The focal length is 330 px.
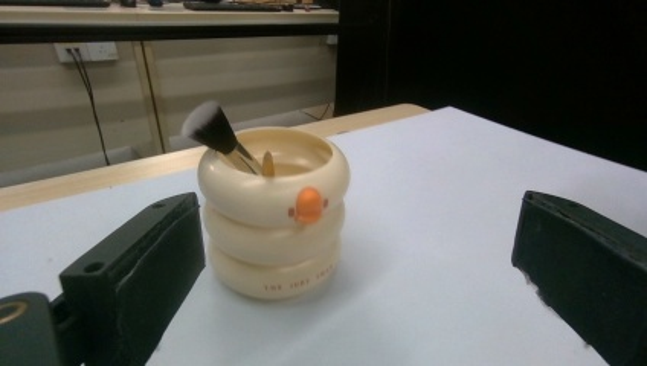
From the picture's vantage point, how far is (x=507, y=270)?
28.0cm

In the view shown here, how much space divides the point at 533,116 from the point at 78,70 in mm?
1480

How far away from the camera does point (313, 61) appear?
69.35 inches

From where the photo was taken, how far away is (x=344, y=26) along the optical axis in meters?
1.310

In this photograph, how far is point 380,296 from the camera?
0.248 m

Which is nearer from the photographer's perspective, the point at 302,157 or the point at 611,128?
the point at 302,157

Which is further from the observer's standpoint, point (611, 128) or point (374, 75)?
point (374, 75)

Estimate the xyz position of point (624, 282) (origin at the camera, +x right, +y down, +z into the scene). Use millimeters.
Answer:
(58, 19, 63)

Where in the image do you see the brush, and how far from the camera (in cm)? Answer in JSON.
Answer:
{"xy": [212, 130], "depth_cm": 20.4}

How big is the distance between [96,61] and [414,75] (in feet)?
3.889

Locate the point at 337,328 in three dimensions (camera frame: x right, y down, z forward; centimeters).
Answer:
(0.9, 9.8, 22.2)

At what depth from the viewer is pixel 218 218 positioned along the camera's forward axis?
209 millimetres

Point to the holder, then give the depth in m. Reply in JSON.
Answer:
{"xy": [272, 221], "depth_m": 0.194}

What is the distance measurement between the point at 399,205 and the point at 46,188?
0.399 meters

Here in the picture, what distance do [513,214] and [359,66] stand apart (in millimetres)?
1199

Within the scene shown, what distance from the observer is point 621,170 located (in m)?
0.463

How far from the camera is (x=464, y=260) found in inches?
11.38

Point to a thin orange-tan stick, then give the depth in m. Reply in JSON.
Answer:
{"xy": [267, 163], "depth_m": 0.191}

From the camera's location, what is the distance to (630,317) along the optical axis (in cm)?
6.3

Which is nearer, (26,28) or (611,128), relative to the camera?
(26,28)
